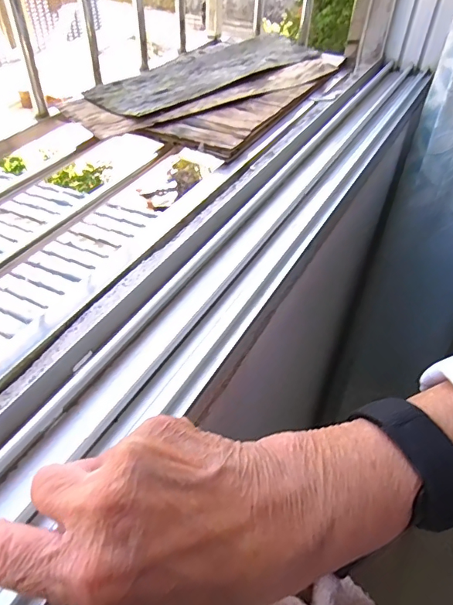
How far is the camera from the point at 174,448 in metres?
0.17

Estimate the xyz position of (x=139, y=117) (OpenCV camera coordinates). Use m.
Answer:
(-0.105, -0.223, 0.539)

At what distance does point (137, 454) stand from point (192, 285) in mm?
209

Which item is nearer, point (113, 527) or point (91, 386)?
point (113, 527)

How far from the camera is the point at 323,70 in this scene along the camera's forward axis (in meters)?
0.70

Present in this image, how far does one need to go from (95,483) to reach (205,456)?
4.1 cm

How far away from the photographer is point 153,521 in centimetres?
15.3

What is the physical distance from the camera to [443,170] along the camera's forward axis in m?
0.57

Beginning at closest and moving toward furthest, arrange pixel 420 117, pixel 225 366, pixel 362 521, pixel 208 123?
pixel 362 521 → pixel 225 366 → pixel 208 123 → pixel 420 117

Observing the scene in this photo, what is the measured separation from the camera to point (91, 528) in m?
0.15

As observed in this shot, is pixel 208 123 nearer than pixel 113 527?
No

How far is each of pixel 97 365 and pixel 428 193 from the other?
50.6 centimetres

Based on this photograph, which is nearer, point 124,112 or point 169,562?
point 169,562

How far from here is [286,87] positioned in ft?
2.12

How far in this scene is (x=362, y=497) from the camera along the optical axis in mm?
178

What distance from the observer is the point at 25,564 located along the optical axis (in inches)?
5.93

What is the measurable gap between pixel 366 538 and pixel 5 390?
0.24 m

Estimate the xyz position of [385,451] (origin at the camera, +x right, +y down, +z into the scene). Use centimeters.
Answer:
(6.7, 6.3, 19.0)

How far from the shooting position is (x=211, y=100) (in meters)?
0.59

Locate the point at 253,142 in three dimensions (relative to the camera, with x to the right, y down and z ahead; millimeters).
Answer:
(32, -192, 538)

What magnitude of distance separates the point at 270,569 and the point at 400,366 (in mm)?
703

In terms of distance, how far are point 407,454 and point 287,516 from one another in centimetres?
5.9

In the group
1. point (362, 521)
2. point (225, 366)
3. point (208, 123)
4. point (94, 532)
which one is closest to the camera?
point (94, 532)
